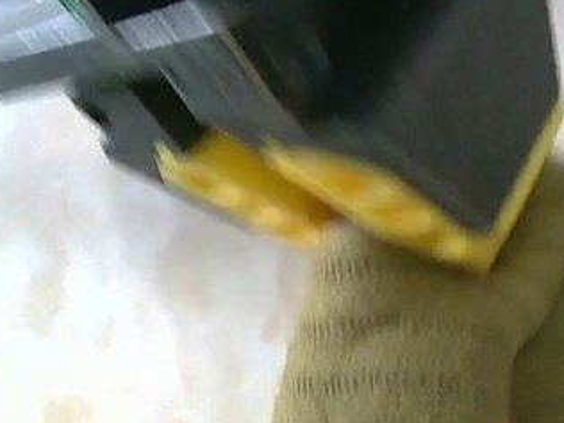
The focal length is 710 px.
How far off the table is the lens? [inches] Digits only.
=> 6
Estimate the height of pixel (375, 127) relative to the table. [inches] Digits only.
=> 3
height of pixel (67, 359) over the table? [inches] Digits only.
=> 0
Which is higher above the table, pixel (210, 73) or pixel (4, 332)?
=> pixel (210, 73)
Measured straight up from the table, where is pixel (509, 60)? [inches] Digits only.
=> 3
